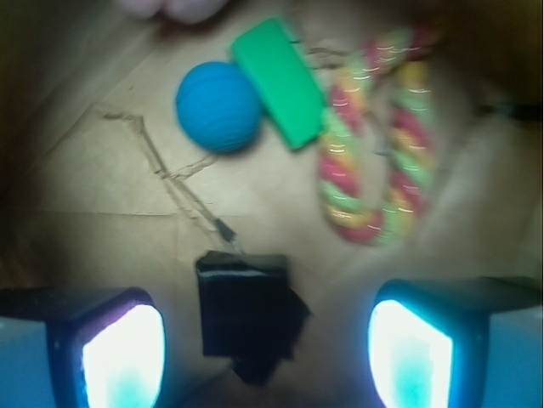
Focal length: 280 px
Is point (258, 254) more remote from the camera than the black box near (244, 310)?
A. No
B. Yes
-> B.
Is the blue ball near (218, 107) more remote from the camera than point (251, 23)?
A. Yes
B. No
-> B.
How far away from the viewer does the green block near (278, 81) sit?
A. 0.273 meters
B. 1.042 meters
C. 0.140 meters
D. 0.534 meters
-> C.
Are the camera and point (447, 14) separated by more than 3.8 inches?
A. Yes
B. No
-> A.
